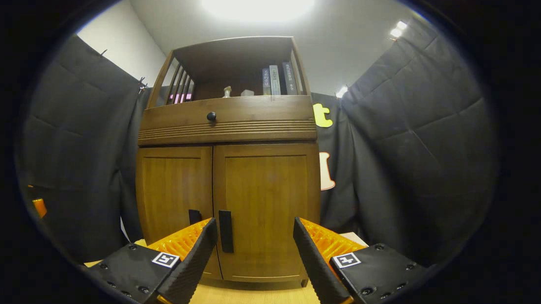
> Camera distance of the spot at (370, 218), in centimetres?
~81.4 cm
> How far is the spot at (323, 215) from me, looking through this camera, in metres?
~1.065 m
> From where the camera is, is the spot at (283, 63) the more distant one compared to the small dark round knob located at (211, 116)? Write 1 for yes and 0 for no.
1
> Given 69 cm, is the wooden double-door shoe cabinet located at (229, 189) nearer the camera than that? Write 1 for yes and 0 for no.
1
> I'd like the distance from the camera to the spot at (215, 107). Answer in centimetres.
~41.0 cm
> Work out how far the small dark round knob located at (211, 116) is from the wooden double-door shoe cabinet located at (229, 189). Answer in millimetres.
~220 mm
